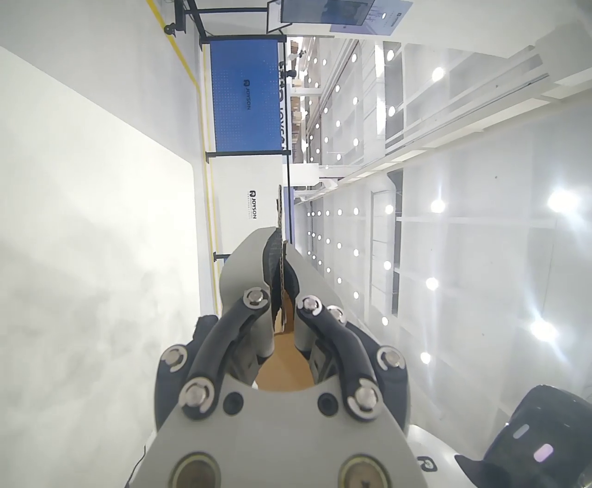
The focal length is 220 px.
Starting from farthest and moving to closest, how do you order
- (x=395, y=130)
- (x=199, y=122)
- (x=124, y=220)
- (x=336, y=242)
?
(x=336, y=242) → (x=395, y=130) → (x=199, y=122) → (x=124, y=220)

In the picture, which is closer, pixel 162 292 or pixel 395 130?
pixel 162 292

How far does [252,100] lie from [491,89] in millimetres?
3557

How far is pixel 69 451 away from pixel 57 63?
1.370m

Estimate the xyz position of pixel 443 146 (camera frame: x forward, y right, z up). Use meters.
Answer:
(3.930, 2.962, 1.885)

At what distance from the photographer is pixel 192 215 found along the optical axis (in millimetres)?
713

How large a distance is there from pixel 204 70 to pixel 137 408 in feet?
12.605

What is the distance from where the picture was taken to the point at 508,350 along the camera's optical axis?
10.445ft

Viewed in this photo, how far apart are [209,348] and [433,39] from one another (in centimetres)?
447.3

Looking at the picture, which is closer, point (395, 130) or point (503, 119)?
point (503, 119)

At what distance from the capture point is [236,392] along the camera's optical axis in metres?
0.060

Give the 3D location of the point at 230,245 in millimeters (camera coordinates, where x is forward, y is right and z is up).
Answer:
(3304, -779, 40)

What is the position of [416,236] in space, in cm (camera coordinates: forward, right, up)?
(467.9, 285.8, 24.7)

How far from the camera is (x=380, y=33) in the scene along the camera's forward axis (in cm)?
272.0

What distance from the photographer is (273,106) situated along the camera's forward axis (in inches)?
119.29

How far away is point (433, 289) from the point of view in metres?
4.386

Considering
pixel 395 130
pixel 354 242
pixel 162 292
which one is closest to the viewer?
pixel 162 292

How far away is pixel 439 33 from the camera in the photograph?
2.631 metres

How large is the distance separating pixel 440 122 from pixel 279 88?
9.584ft

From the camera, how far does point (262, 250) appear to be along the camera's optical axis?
11.6 cm

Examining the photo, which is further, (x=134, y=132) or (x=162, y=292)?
(x=162, y=292)

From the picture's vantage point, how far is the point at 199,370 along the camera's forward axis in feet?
0.206

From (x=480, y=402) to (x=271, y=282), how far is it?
17.998ft
